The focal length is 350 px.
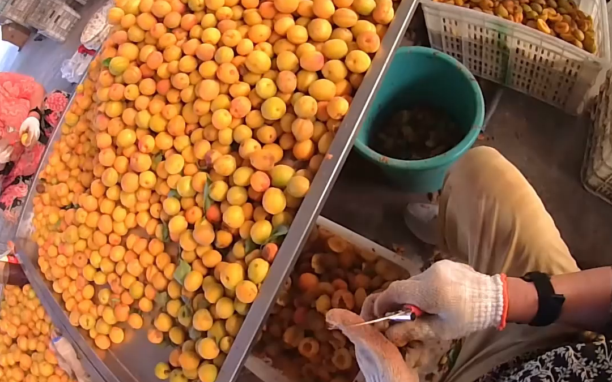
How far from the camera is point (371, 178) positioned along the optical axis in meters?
0.935

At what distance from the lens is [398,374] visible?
0.304 metres

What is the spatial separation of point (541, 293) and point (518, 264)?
8.0cm

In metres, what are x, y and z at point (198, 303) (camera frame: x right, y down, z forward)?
(-0.181, 0.185, 0.542)

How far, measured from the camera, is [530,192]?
1.280 ft

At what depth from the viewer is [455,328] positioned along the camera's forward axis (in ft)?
1.013

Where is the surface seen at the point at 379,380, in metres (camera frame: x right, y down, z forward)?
(0.077, 0.187, 0.307)

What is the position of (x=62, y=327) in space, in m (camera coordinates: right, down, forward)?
(-0.606, 0.314, 0.657)

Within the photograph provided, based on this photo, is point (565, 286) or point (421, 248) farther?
point (421, 248)

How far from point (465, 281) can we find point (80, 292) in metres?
0.810

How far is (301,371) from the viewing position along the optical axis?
0.647 meters

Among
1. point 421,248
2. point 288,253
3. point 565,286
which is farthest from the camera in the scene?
point 421,248

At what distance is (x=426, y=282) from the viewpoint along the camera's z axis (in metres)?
0.322

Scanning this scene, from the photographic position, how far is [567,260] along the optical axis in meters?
0.378

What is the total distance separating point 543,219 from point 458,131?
48.6 centimetres

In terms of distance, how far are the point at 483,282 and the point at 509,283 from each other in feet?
0.104

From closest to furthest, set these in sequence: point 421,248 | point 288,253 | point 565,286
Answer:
1. point 565,286
2. point 288,253
3. point 421,248

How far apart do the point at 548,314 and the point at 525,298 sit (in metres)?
0.043

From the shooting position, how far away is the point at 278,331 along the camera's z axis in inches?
26.48

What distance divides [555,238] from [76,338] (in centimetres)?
95.2

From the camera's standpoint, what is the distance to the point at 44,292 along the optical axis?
719 mm

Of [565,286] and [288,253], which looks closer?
[565,286]
